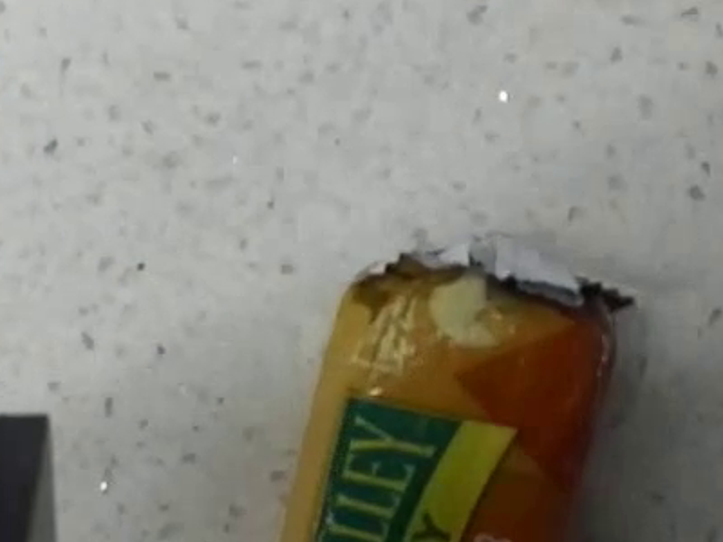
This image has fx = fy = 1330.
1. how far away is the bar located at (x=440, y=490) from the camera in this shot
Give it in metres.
From where the picture was taken, the bar located at (x=440, y=490) is about 0.196 metres away.
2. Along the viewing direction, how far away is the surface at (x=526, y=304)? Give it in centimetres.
The depth of the surface at (x=526, y=304) is 20.1 centimetres.
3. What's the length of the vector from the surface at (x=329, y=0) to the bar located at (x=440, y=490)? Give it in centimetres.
The Euclidean distance from the surface at (x=329, y=0) to the bar located at (x=440, y=490) measures 8.0 centimetres.
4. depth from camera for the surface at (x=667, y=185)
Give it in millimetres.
Along the camera's viewing axis, the surface at (x=667, y=185) is 227 millimetres out.
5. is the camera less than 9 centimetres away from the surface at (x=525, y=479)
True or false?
False
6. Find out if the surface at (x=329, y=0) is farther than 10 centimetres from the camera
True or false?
True
